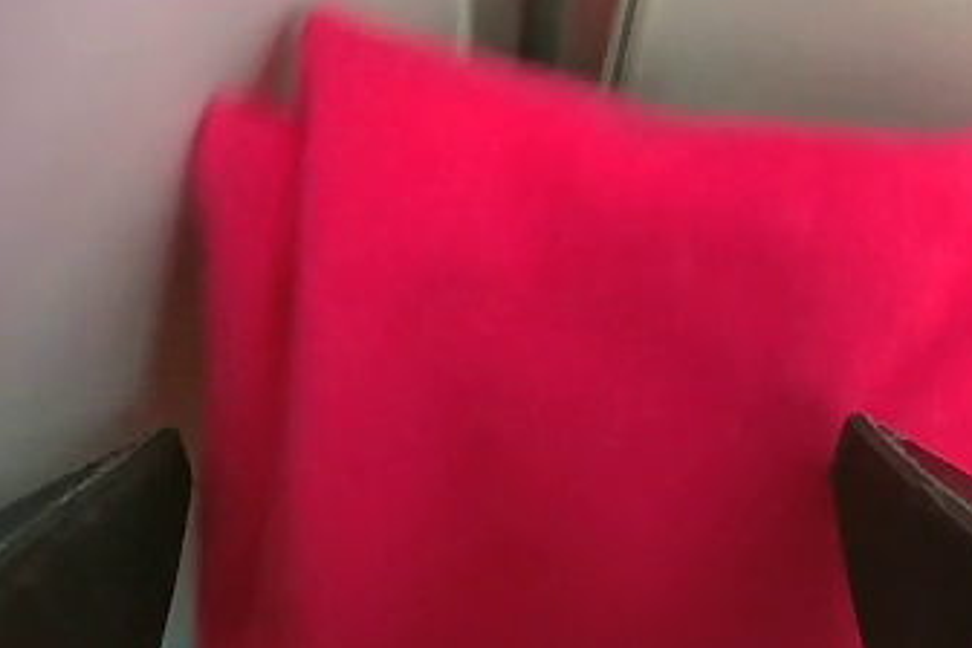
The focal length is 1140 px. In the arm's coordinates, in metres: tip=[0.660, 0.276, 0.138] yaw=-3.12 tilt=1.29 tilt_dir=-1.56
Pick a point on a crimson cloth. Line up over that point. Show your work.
Crimson cloth: pixel (545, 339)
Going straight down, the gripper lands at: (506, 458)
Offset right in the image ≈ 0.004 m
Offset up in the image ≈ 0.015 m
Image right, in the arm's axes = (cos(yaw), sin(yaw)) = (cos(-3.12), sin(-3.12)) = (-1.000, -0.022)
Image up, in the arm's axes = (-sin(yaw), cos(yaw)) = (0.022, -1.000)
Move = offset right × image right + offset up × image up = 0.004 × (-1.000, -0.022) + 0.015 × (0.022, -1.000) = (-0.004, -0.015) m
Goal = tip + move = (0.660, 0.276) + (-0.004, -0.015) = (0.656, 0.261) m
Distance to move = √((-0.004)² + (-0.015)²) = 0.016 m
Lined up to begin with (within 0.02 m)? 0.016 < 0.02, so yes
